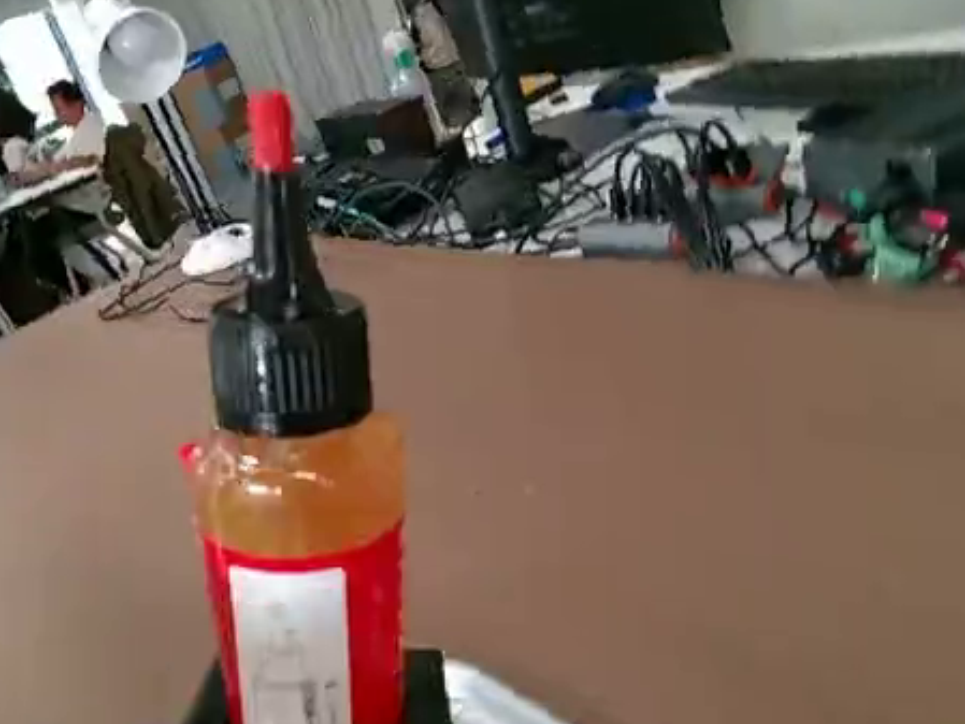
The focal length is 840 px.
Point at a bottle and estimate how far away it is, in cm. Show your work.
Location: (297, 480)
Edges: (194, 501), (403, 500)
Span in the image = sqrt((403 - 194)**2 + (501 - 500)**2) = 209 px
Real span ~ 2.8 cm
Distance from the camera = focal length * real span / span in the image = 840 * 2.8 / 209 = 11.3 cm
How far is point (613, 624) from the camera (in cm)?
34.8
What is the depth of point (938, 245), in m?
0.519
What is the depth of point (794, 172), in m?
0.698
